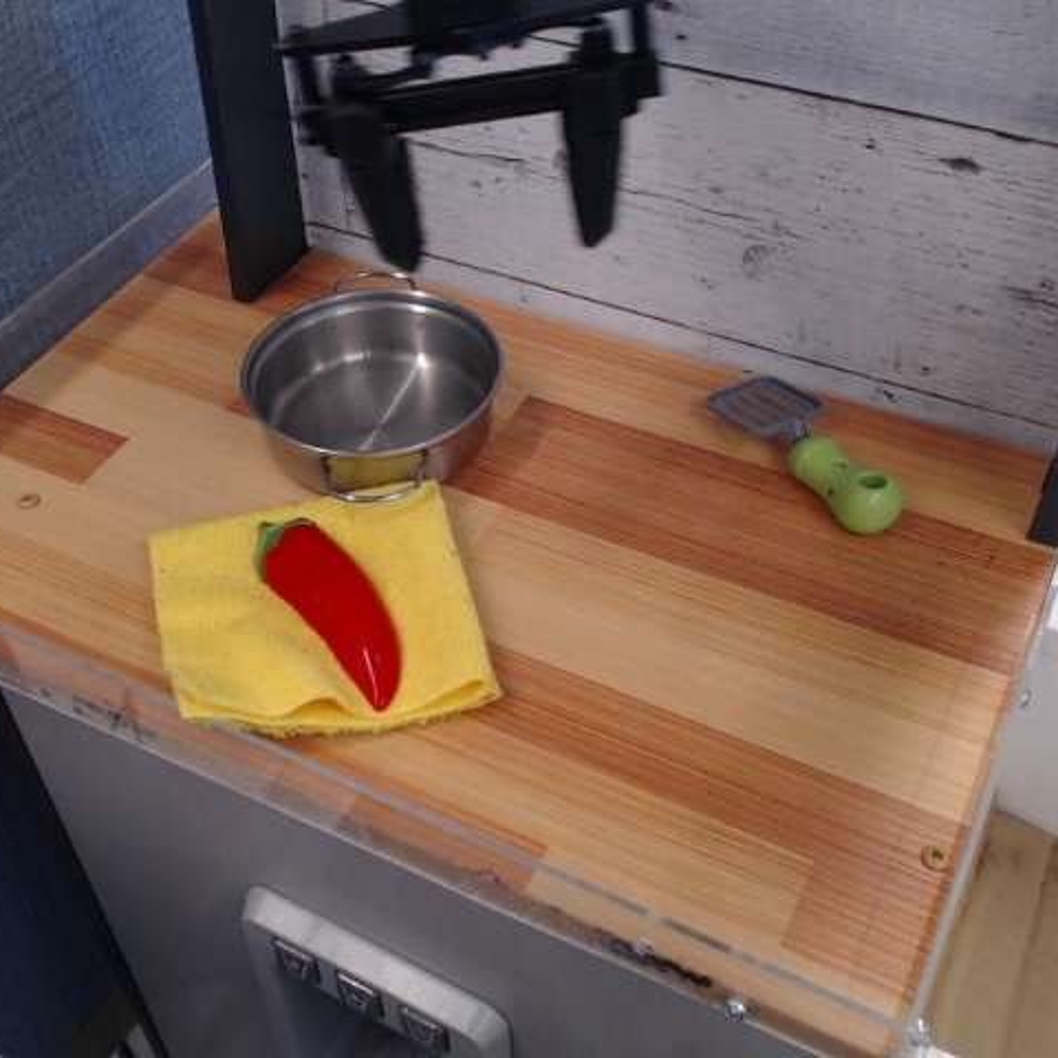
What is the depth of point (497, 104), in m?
0.368
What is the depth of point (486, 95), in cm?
36.7
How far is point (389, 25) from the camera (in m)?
0.363
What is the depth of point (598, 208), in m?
0.376
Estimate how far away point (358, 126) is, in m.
0.364
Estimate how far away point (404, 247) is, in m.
0.386
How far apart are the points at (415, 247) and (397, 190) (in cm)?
2.4
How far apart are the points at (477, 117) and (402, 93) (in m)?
0.022
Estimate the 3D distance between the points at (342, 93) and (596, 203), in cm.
7.6
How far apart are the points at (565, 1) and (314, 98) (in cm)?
7.4
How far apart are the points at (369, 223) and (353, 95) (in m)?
0.036
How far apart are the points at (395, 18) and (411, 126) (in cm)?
2.9
